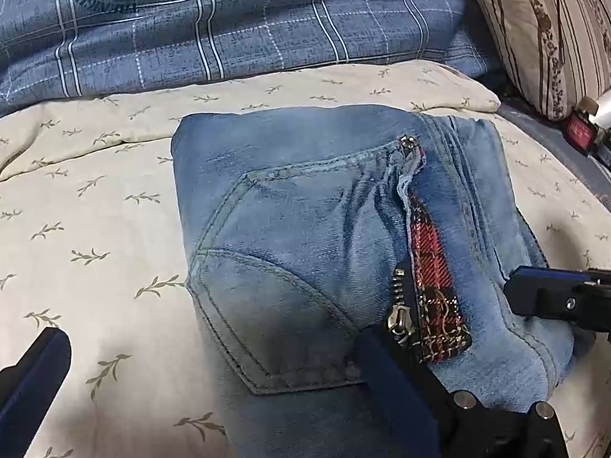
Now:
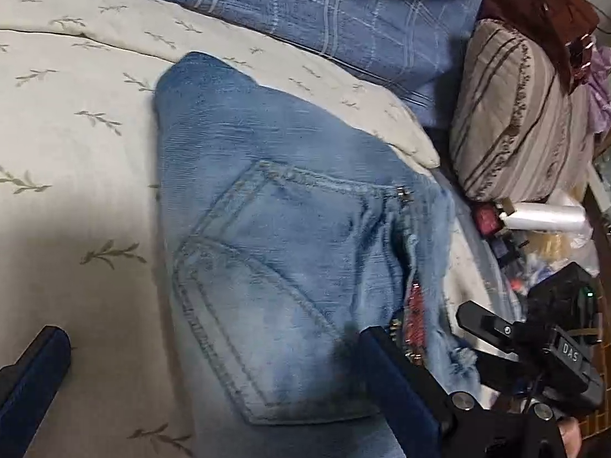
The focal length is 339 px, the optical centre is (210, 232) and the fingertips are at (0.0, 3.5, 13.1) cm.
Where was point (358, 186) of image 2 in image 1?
[353, 157]
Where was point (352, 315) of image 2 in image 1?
[344, 278]
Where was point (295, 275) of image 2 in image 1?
[278, 255]
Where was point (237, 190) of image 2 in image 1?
[223, 205]
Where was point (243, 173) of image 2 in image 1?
[228, 190]
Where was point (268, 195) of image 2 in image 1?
[250, 199]
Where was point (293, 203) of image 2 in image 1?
[276, 197]
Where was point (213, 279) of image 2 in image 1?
[211, 278]
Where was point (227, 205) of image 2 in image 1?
[216, 219]
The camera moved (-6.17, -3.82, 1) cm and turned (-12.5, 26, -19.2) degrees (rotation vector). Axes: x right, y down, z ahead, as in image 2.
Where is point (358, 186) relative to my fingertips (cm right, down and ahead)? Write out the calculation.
Match in image 1: (353, 157)
Lens distortion: large, but it has little effect on this depth
Corrected for the turn = (353, 157) rotated by (12.5, -26, 19.2) degrees = (225, 112)
Shift in x = 225 − 358 = -133 px
Pixels from centre = 225 − 210 = 15 px
Depth = (focal length × move right − pixels from centre × move ahead) ÷ shift = (339 × (-6.17) − 15 × 1) ÷ (-133) = (-2091.63 − 15) ÷ (-133) = -2106.63 ÷ (-133) = 15.8 cm
Right of the camera ≈ 7.4 cm
Down from the camera ≈ -2.3 cm
From the fingertips = (right, down, depth) − fingertips = (7.4, -2.3, 15.8) − (0.0, 3.5, 13.1) = (7.4, -5.8, 2.7) cm
Would closing now pinch that exact spot? no
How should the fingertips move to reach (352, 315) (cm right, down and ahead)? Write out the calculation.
Match in image 1: (344, 278)
Lens distortion: large, but it has little effect on this depth
Corrected for the turn = (344, 278) rotated by (12.5, -26, 19.2) degrees = (177, 217)
Shift in x = 177 − 352 = -175 px
Pixels from centre = 177 − 210 = -33 px
Depth = (focal length × move right − pixels from centre × move ahead) ÷ shift = (339 × (-6.17) − (-33) × 1) ÷ (-175) = (-2091.63 − (-33)) ÷ (-175) = -2058.63 ÷ (-175) = 11.8 cm
Right of the camera ≈ 5.4 cm
Down from the camera ≈ 3.1 cm
From the fingertips = (right, down, depth) − fingertips = (5.4, 3.1, 11.8) − (0.0, 3.5, 13.1) = (5.4, -0.4, -1.3) cm
Would closing now pinch that exact spot? no
